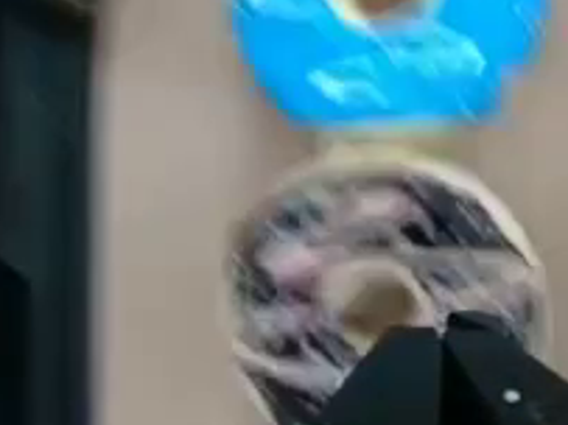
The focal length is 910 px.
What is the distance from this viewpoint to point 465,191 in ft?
0.71

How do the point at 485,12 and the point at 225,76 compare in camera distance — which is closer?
the point at 485,12

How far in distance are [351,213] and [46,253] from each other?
0.312 feet

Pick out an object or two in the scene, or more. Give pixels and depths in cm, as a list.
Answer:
- brown sprinkled donut (373, 289): 21.9 cm

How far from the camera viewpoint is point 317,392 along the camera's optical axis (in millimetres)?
220

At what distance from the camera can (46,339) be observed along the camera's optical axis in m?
0.26

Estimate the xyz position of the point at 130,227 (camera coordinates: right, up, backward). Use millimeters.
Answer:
(-43, -4, -258)

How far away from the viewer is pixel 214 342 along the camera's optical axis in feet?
0.83

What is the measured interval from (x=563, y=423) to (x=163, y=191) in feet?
0.63

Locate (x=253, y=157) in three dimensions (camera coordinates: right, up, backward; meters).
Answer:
(-0.008, 0.015, -0.252)

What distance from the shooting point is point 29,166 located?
26.5cm

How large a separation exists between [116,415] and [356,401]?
0.622 ft

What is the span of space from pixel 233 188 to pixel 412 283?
6.2 cm

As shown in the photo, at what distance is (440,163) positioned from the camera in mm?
233

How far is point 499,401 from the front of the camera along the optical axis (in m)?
0.08

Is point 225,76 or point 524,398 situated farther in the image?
point 225,76

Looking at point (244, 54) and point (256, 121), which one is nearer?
point (244, 54)

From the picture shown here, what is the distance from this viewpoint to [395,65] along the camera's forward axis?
0.722 feet
